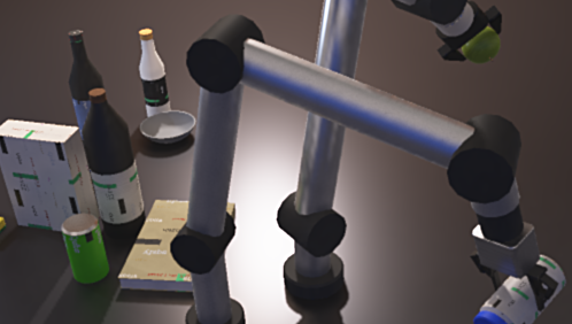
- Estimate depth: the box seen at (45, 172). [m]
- approx. 1.51 m
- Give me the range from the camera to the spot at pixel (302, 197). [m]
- approx. 1.30 m
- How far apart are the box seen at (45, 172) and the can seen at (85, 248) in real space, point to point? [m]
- approx. 0.21 m
